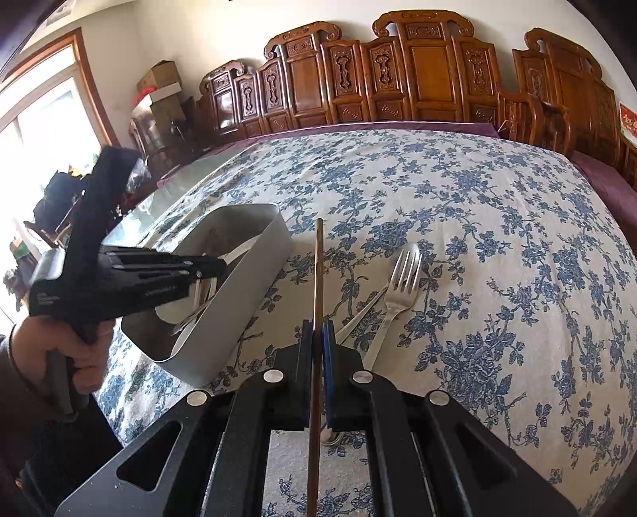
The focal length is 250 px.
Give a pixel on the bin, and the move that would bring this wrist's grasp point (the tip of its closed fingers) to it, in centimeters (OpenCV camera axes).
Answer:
(255,255), offset (-5.9, -4.9, 9.6)

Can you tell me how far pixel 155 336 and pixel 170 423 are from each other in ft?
0.75

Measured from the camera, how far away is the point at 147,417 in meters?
0.17

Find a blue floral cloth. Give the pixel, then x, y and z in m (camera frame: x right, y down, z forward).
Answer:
(478, 223), at (0.195, -0.055, 0.247)

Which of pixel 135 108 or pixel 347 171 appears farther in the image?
pixel 135 108

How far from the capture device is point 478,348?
15.4cm

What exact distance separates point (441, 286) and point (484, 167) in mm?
303

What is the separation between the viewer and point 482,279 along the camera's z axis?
19.5cm

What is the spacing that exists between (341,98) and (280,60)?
0.50 m

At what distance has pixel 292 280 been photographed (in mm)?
256

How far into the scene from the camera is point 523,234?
21.4 centimetres

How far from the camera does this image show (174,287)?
138 millimetres

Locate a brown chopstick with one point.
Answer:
(317, 278)

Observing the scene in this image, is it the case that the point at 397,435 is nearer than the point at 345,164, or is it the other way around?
the point at 397,435

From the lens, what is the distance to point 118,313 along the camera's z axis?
4.21 inches

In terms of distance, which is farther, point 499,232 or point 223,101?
point 223,101

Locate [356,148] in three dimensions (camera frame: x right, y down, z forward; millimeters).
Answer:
(88, -271, 500)

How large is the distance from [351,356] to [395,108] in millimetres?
1295

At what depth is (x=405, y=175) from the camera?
0.36m

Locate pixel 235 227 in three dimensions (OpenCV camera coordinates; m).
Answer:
(-0.113, -0.057, 0.325)
